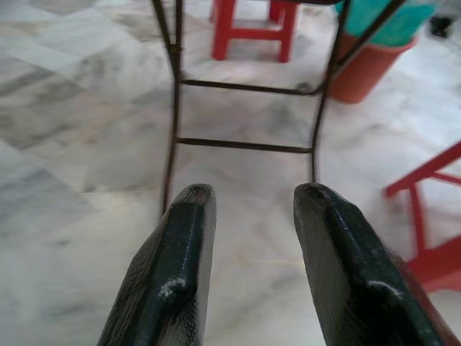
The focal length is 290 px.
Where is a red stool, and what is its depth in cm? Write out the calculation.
Position in the image: (223, 12)
Edge pixels: (215, 28), (292, 32)
Size in the image = sqrt((292 - 215)^2 + (32 - 28)^2) = 77 px
True size: about 27.6 cm
Depth = focal length * true size / size in the image = 290 * 27.6 / 77 = 103.9 cm
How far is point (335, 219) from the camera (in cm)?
7.3
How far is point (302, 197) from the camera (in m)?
0.098
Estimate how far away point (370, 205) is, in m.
0.871
